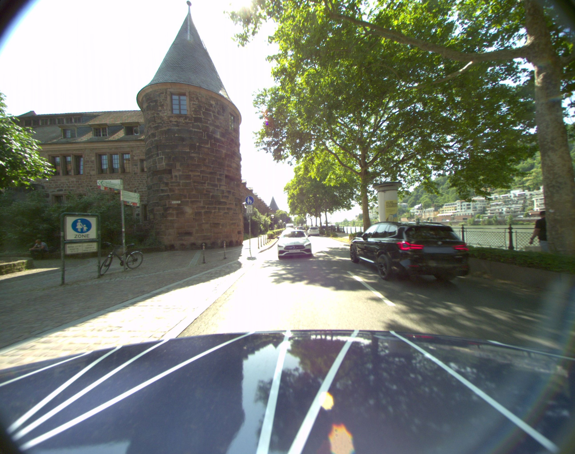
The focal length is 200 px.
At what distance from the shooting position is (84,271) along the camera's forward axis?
28.4 ft

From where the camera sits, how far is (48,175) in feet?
29.5

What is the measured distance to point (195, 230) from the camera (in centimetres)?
1434

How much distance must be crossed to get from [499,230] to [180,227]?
18178 mm

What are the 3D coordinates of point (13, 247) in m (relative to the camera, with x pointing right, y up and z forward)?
(-16.66, -1.10, 12.21)

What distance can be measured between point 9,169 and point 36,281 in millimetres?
4050

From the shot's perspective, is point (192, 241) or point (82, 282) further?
point (192, 241)

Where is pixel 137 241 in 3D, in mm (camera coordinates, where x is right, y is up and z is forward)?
(-10659, -886, 14277)

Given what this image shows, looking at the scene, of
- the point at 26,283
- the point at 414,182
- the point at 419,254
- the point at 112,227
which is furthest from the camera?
the point at 414,182

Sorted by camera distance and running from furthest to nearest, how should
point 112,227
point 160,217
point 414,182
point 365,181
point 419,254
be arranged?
1. point 414,182
2. point 365,181
3. point 160,217
4. point 112,227
5. point 419,254

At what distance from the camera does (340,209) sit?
66.3 meters

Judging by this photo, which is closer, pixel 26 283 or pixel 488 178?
pixel 26 283

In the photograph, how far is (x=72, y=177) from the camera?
17.5m

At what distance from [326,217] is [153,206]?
36.3 meters

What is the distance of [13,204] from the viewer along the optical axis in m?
15.6

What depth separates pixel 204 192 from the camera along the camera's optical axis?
1456cm

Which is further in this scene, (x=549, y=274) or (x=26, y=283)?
(x=26, y=283)

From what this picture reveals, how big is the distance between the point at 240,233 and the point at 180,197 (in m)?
5.58

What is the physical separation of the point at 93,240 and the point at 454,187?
19.9 meters

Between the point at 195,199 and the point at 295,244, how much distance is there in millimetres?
8566

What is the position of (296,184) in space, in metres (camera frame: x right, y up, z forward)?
(1.77, 10.31, 46.33)

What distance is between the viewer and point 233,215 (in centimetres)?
1623

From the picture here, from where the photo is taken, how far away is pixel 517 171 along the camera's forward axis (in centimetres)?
1218
